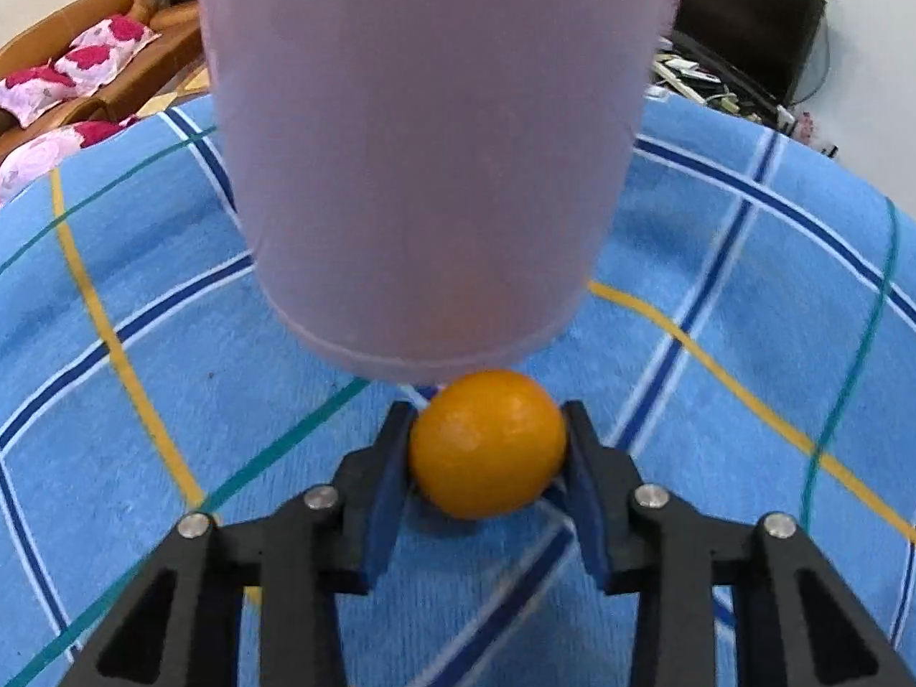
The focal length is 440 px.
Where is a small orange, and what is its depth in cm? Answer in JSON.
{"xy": [489, 441], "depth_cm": 8.9}
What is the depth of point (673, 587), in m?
0.050
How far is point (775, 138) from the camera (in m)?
0.170
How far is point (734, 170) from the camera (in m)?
0.172
